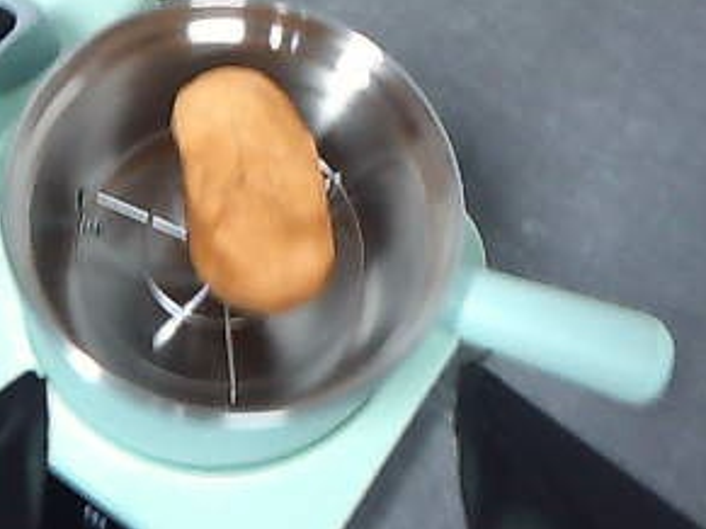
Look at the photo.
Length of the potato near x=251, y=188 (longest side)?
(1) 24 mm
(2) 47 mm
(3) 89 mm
(3)
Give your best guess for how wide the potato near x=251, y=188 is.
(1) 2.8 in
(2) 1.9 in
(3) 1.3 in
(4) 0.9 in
(2)
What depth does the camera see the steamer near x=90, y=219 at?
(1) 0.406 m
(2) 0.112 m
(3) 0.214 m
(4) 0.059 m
(1)
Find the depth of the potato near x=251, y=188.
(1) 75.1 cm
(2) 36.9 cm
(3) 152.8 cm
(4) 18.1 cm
(2)
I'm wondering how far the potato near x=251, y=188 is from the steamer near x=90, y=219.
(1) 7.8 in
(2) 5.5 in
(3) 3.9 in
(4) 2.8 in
(4)
